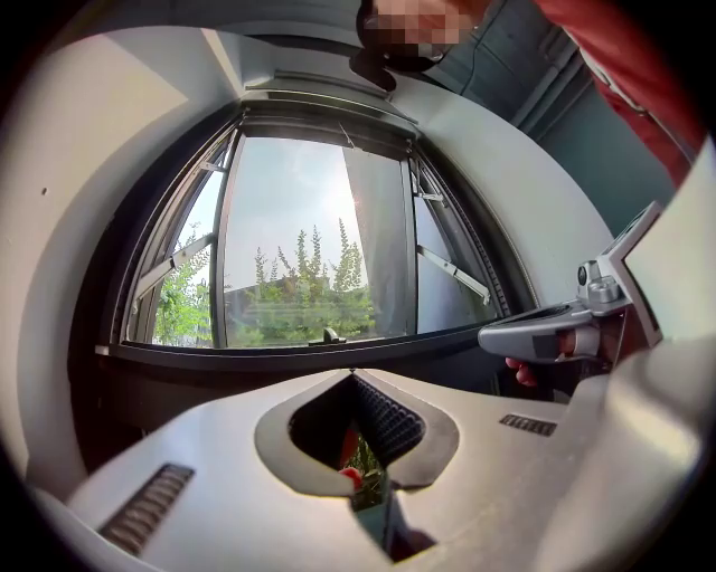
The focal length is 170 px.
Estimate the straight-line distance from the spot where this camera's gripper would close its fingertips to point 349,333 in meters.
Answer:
0.484

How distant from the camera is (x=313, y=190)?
53.3cm

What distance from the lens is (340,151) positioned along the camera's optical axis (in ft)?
1.846

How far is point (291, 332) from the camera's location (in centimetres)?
51.4

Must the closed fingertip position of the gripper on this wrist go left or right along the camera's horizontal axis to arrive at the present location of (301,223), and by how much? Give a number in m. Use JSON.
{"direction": "left", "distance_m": 0.186}

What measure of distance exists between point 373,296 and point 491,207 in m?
0.478

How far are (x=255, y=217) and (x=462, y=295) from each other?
68.0cm

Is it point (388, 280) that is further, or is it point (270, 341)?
point (388, 280)

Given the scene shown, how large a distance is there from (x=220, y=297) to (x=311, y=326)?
0.297 meters

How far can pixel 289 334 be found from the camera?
0.511 meters

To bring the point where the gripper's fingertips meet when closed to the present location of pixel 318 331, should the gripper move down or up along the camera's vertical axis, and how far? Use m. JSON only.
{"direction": "down", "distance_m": 0.095}

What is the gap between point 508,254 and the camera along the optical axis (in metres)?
0.327

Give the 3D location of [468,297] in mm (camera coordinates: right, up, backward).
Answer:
(322, -32, -432)

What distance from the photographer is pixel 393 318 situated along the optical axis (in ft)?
2.108

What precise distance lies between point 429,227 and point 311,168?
0.480 meters

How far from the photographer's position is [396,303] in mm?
646

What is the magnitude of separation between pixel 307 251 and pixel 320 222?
111 millimetres

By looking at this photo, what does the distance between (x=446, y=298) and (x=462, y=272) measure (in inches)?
4.32

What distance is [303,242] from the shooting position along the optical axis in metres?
0.526

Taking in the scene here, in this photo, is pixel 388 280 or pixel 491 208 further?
pixel 388 280

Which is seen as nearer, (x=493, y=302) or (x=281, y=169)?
(x=493, y=302)

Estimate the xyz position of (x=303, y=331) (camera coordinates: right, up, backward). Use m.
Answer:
(-0.170, -0.146, -0.527)

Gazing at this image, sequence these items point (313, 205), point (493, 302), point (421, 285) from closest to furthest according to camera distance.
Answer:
point (493, 302) < point (313, 205) < point (421, 285)

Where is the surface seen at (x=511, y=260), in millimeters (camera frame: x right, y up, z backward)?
(376, 62, -320)

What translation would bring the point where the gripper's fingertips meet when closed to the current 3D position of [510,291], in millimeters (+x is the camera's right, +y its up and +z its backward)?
(355, 43, -205)

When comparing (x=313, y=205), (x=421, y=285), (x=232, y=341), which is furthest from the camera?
(x=421, y=285)

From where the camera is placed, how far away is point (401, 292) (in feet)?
2.144
